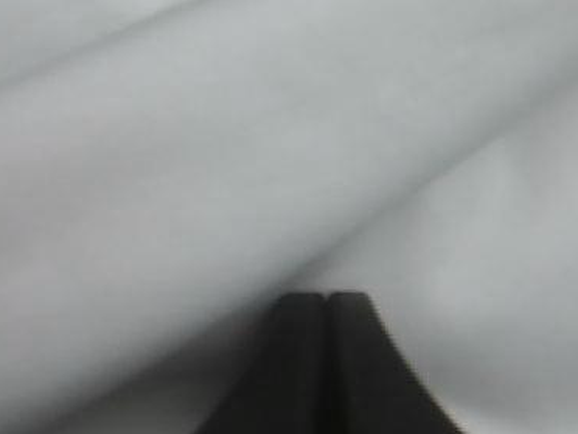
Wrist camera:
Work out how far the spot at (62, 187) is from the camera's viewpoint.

11.4 cm

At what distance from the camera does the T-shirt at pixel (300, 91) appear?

12.6 cm

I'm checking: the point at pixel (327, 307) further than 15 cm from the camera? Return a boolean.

false

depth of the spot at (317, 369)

9.6 cm

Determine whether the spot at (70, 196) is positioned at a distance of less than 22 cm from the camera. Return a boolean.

true

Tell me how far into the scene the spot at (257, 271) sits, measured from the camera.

12.3 cm

